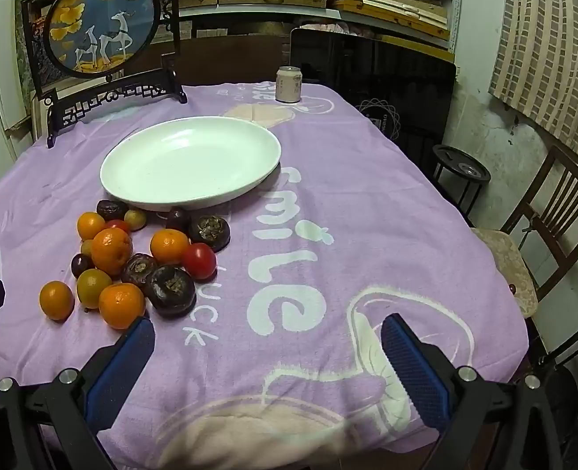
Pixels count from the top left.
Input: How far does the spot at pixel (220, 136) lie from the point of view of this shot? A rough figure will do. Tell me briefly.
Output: That's 43 cm.
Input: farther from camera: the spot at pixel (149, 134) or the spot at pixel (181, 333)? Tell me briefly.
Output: The spot at pixel (149, 134) is the more distant one.
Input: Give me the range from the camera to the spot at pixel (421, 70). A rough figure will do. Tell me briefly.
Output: About 114 cm from the camera.
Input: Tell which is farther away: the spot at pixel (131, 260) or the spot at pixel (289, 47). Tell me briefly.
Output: I'd go with the spot at pixel (289, 47).
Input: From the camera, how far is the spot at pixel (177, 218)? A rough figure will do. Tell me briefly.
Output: It's about 26 cm away.
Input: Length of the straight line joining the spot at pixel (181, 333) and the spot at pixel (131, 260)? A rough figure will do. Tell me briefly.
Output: Roughly 9 cm in a straight line.
